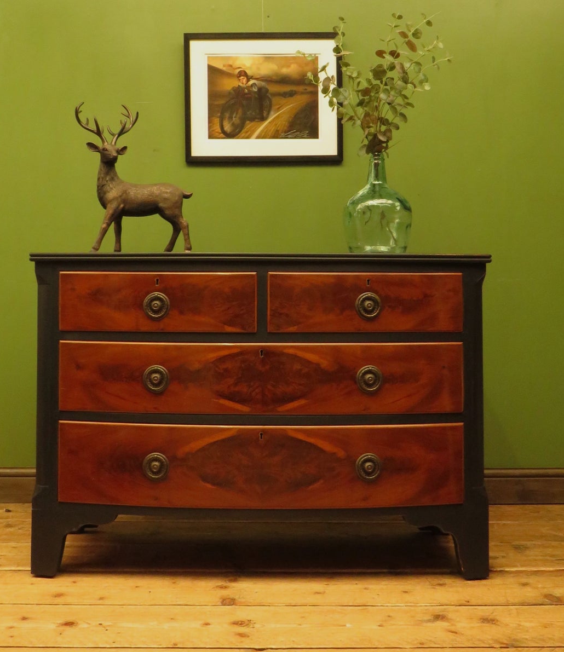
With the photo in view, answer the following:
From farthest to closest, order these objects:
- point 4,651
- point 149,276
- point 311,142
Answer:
point 311,142 > point 149,276 > point 4,651

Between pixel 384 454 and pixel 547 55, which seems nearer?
pixel 384 454

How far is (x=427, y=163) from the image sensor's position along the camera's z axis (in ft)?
8.22

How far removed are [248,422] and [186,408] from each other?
171 mm

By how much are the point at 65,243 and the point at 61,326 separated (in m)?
0.74

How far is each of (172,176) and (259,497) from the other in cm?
125

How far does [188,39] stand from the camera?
244 centimetres

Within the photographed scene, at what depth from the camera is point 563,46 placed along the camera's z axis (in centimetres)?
250

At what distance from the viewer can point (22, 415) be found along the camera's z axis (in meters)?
2.53

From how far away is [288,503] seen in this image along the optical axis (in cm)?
183

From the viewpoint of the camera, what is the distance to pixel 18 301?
2506 mm

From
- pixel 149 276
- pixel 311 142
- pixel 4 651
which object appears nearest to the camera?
pixel 4 651

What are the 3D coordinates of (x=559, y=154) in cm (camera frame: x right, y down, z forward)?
(103, -64, 252)

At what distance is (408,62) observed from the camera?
8.00 ft

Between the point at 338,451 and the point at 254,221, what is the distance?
3.32 feet

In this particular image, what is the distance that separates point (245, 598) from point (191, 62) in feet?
5.94

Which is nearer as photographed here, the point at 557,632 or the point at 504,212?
the point at 557,632

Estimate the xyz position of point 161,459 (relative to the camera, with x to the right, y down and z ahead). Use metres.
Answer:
(-0.32, 0.35, 1.82)

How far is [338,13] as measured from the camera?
2.46m

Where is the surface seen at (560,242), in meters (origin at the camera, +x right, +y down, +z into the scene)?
(1.03, -0.31, 2.54)

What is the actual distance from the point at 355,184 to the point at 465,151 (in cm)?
43

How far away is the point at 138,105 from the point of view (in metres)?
2.47

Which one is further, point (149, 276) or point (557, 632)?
point (149, 276)
